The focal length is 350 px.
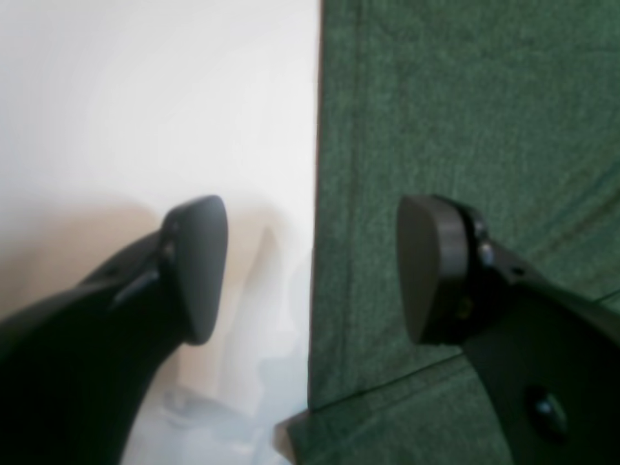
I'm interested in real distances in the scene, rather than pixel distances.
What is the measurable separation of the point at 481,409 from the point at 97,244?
194 millimetres

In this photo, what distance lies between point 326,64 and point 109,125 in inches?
3.81

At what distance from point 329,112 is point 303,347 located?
109mm

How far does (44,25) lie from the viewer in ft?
0.479

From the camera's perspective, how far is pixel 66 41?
0.147 metres

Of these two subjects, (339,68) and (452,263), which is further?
(339,68)

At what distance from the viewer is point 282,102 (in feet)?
0.513

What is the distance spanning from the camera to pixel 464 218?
79mm

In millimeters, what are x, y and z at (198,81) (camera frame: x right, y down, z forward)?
(-47, -65, 152)

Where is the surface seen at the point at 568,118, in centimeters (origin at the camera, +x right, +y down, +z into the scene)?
(13.3, -5.9, 17.7)

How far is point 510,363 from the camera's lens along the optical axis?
0.234 ft

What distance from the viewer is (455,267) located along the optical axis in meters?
0.075

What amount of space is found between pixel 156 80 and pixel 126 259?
105 mm

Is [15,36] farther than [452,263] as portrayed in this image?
Yes

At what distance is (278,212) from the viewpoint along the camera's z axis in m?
0.158

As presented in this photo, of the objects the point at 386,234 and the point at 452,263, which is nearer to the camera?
the point at 452,263

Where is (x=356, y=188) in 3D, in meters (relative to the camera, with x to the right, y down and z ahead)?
(0.022, -0.021, 0.163)

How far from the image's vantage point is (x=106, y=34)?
5.83 inches

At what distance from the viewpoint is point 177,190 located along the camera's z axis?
0.501 ft

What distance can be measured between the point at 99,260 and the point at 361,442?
5.74 inches

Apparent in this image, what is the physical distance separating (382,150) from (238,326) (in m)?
0.104
